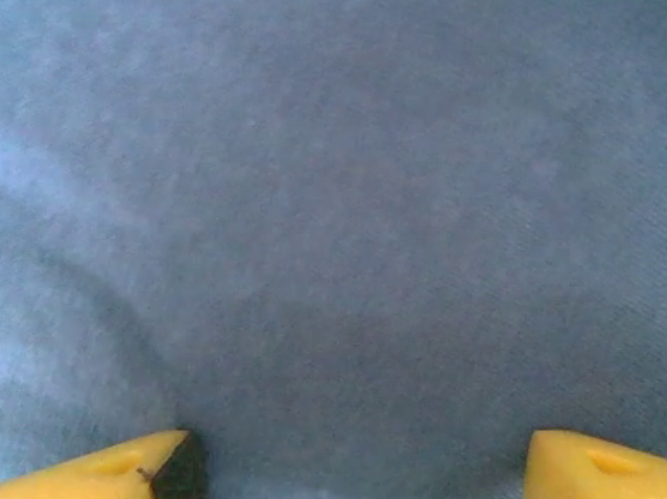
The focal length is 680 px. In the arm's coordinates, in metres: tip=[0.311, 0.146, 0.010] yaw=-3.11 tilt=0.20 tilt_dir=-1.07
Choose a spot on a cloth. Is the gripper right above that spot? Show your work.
Cloth: pixel (360, 138)
Spot straight below the gripper: (365, 458)
Error right in the picture ≈ -0.001 m
Error up in the picture ≈ 0.046 m
Picture right, in the arm's axes = (cos(yaw), sin(yaw)) = (cos(-3.11), sin(-3.11)) = (-1.000, -0.032)
Picture up, in the arm's axes = (-sin(yaw), cos(yaw)) = (0.032, -1.000)
Move = error right × picture right + error up × picture up = -0.001 × (-1.000, -0.032) + 0.046 × (0.032, -1.000) = (0.002, -0.046) m
Goal = tip + move = (0.311, 0.146) + (0.002, -0.046) = (0.313, 0.100) m
Length of the move = √(0.002² + (-0.046)²) = 0.046 m
Lined up (within 0.02 m)? 0.046 ≥ 0.02, so no
